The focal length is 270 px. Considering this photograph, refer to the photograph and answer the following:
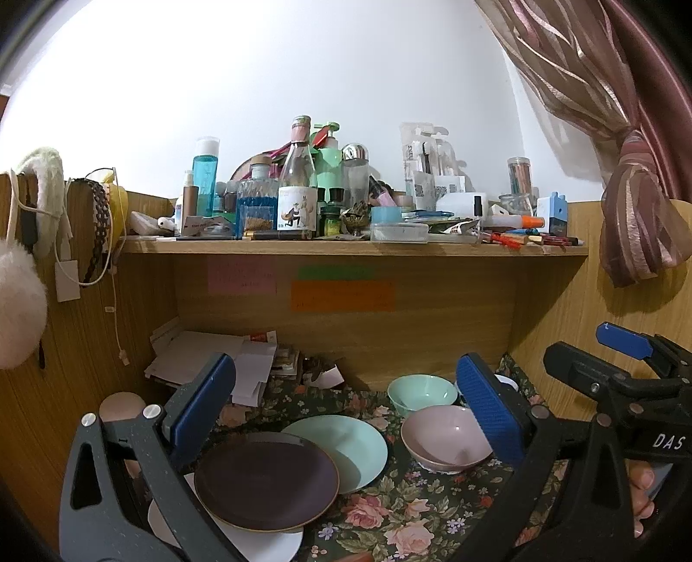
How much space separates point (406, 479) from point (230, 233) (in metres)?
0.436

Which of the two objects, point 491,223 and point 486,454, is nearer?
point 486,454

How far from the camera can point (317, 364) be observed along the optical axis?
0.486 m

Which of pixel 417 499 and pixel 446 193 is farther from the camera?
pixel 446 193

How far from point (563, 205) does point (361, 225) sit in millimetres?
400

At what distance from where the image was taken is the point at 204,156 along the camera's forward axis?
13.83 inches

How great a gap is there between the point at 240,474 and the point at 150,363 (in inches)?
9.66

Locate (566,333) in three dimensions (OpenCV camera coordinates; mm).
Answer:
(430, 108, 376)

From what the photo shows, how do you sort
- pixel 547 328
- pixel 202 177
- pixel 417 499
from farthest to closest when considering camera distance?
1. pixel 547 328
2. pixel 202 177
3. pixel 417 499

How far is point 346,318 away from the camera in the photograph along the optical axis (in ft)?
1.757

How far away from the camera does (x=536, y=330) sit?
47.1 cm

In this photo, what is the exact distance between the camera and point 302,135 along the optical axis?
31.1 centimetres

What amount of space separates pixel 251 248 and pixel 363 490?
1.183ft

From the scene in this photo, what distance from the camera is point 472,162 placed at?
1.693ft

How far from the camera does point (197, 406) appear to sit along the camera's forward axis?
69mm

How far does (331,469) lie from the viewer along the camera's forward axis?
297 mm

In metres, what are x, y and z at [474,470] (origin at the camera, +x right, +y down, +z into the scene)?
(0.200, 0.300, 0.297)

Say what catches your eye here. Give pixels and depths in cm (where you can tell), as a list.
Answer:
- white plate (260, 543)
- dark plate (266, 486): 28.2 cm
- green plate (346, 445): 38.8 cm
